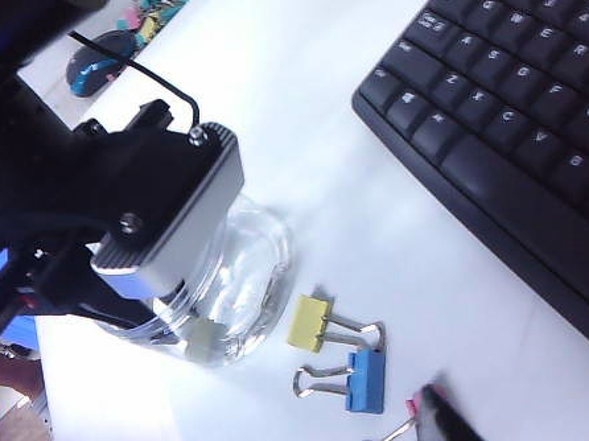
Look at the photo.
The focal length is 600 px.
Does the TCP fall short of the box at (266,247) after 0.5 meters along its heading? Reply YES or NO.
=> NO
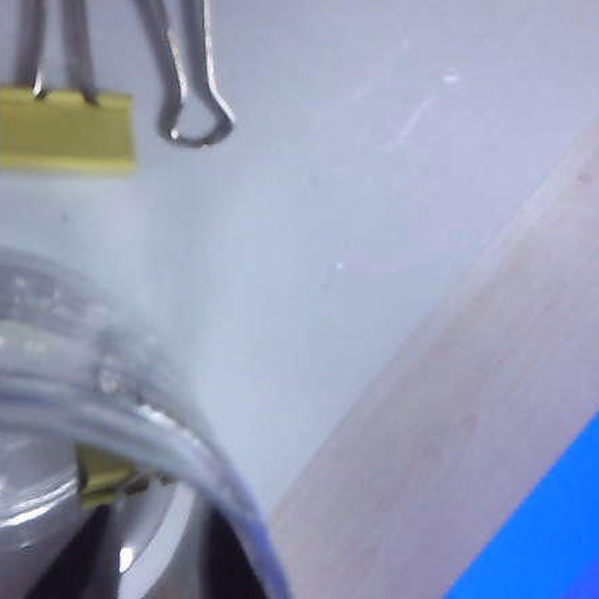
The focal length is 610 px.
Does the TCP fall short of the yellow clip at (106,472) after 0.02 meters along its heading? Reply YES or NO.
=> YES
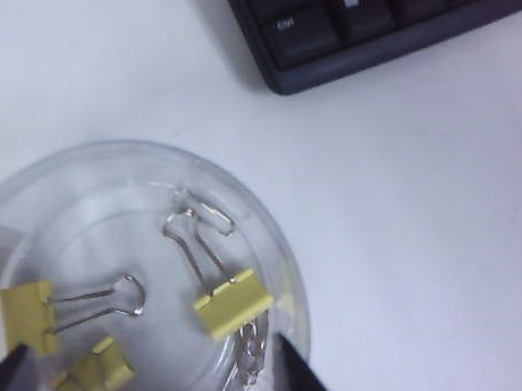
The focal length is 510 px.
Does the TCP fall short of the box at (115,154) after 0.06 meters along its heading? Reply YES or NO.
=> YES
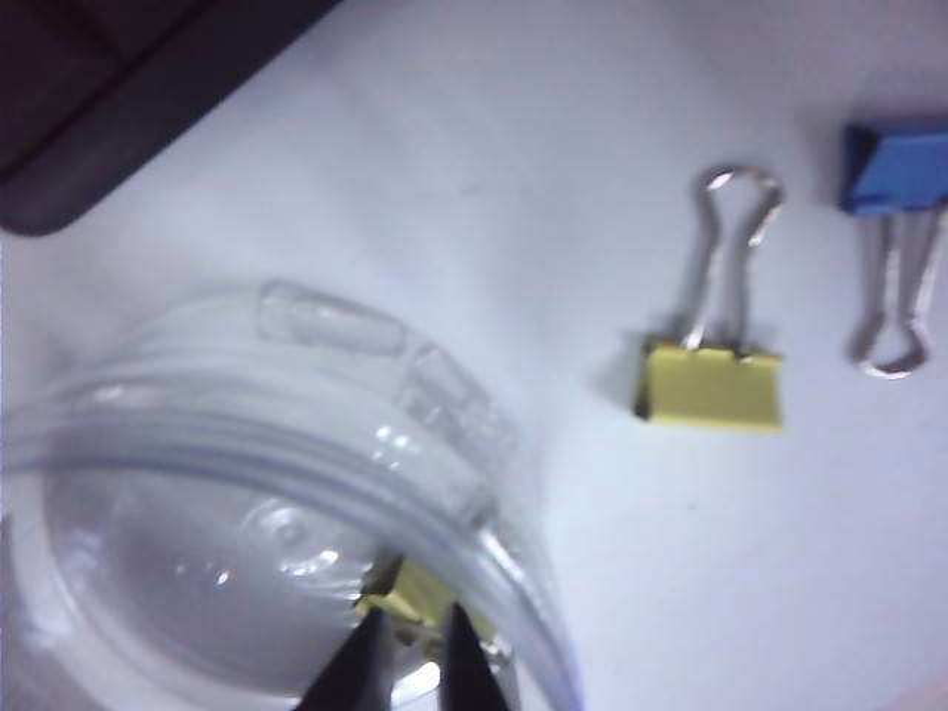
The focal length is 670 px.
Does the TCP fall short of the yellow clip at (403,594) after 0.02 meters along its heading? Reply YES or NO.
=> YES
